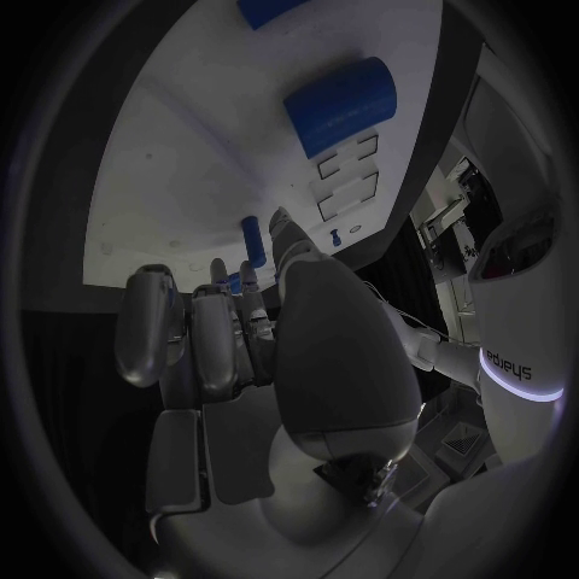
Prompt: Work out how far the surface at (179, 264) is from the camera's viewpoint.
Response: 18.1 centimetres

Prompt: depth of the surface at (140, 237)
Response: 9.9 centimetres

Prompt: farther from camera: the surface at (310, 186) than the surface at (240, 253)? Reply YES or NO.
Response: NO

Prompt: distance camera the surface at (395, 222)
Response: 32.6 centimetres

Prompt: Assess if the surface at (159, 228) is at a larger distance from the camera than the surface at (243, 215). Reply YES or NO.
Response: NO

